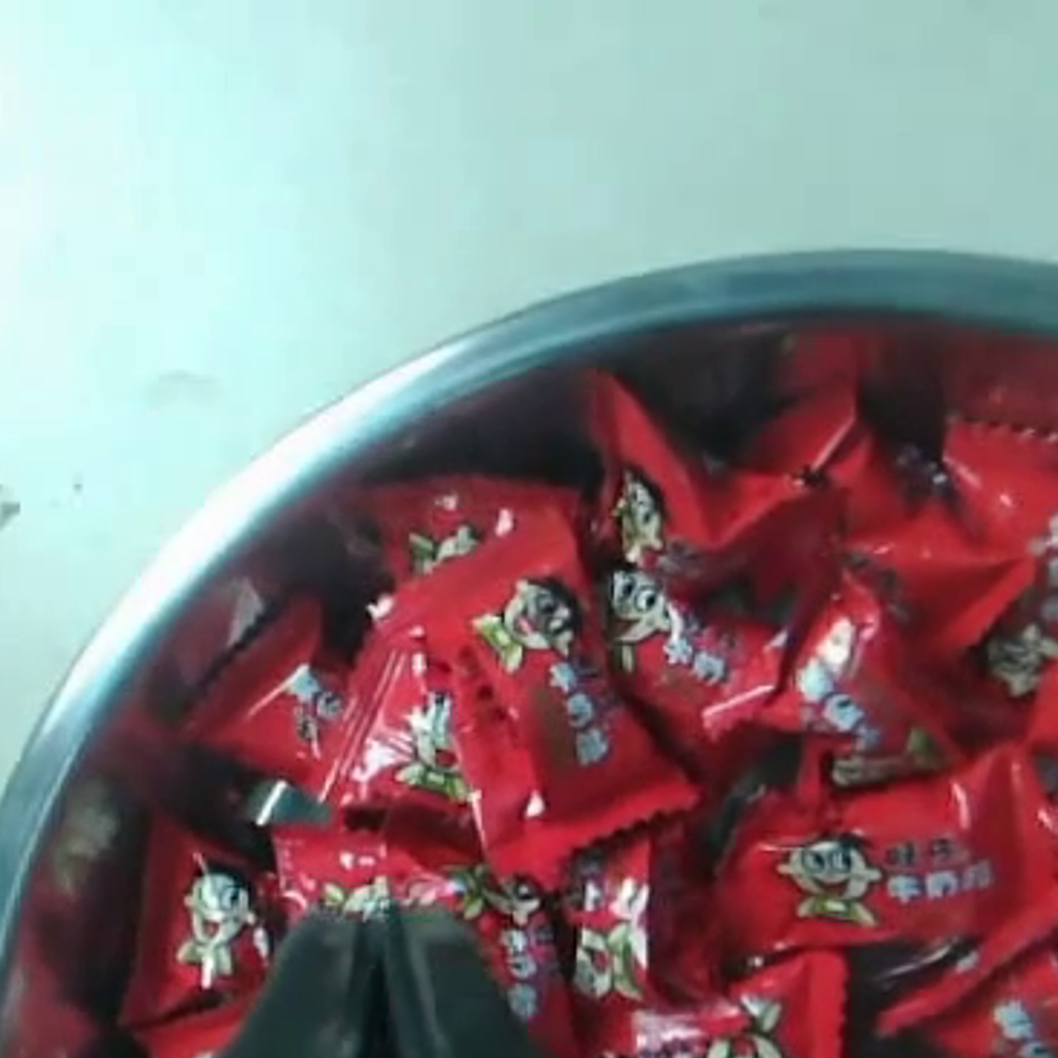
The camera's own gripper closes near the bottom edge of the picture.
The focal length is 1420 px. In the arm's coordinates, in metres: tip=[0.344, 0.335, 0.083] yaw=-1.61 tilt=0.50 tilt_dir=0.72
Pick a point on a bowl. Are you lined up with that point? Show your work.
Bowl: at (1053, 347)
Spot straight below the gripper: (568, 873)
Error right in the picture ≈ 0.057 m
Error up in the picture ≈ 0.067 m
Picture right, in the arm's axes = (cos(yaw), sin(yaw)) = (cos(-1.61), sin(-1.61)) = (-0.039, -0.999)
Picture up, in the arm's axes = (-sin(yaw), cos(yaw)) = (0.999, -0.039)
Move = error right × picture right + error up × picture up = 0.057 × (-0.039, -0.999) + 0.067 × (0.999, -0.039) = (0.065, -0.060) m
Target = tip + move = (0.344, 0.335) + (0.065, -0.060) = (0.409, 0.275) m
Length of the move = √(0.065² + (-0.060)²) = 0.088 m
Lined up (within 0.02 m)? 0.088 ≥ 0.02, so no
